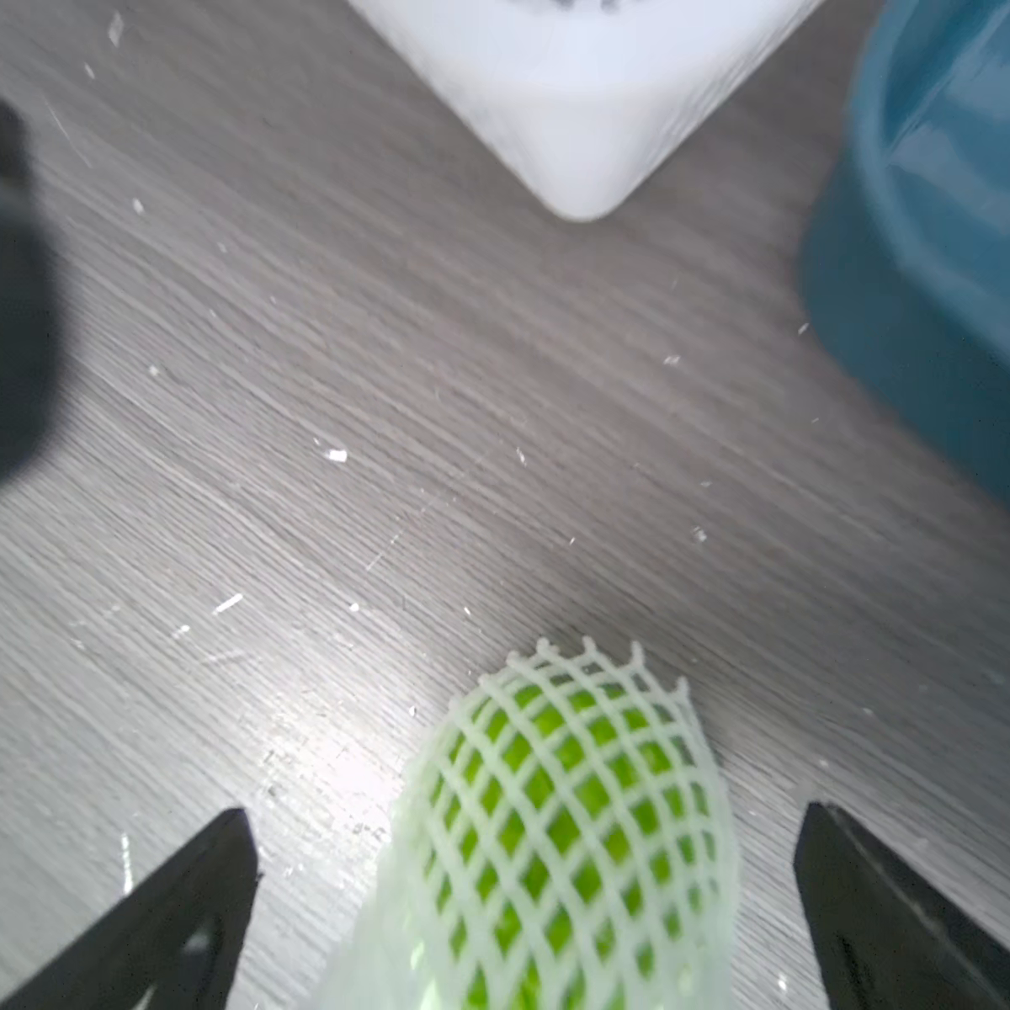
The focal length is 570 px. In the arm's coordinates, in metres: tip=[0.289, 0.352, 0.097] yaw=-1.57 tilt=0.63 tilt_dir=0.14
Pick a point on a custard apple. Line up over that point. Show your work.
Custard apple: pixel (575, 822)
Going straight down, the gripper lands at: (556, 784)
Gap right in the picture ≈ 0.004 m
Gap up in the picture ≈ -0.007 m
Picture right, in the arm's axes = (cos(yaw), sin(yaw)) = (cos(-1.57), sin(-1.57)) = (0.001, -1.000)
Picture up, in the arm's axes = (-sin(yaw), cos(yaw)) = (1.000, 0.001)
Move = gap right × picture right + gap up × picture up = 0.004 × (0.001, -1.000) + (-0.007) × (1.000, 0.001) = (-0.007, -0.004) m
Goal = tip + move = (0.289, 0.352) + (-0.007, -0.004) = (0.282, 0.348) m
Distance to move = √((-0.007)² + (-0.004)²) = 0.008 m
Lined up already (within 0.02 m)? 0.008 < 0.02, so yes
